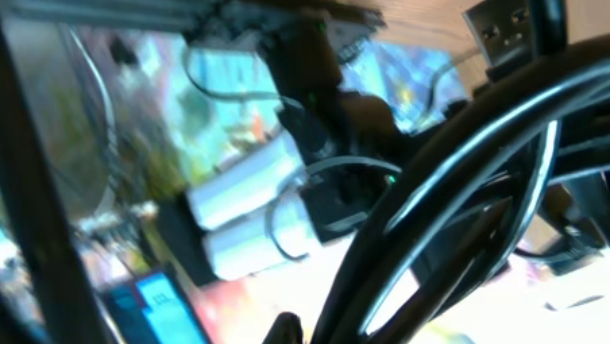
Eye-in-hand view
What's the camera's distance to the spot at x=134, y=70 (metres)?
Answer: 1.61 m
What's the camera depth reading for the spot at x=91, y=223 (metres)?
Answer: 1.35 m
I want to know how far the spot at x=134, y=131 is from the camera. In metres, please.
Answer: 1.65 m
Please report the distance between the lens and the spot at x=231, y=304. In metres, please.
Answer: 1.46 m
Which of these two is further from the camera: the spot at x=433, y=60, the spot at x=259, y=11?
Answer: The spot at x=433, y=60
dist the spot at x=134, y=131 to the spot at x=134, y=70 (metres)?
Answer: 0.22 m
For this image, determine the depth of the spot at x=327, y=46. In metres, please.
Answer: 0.40 m
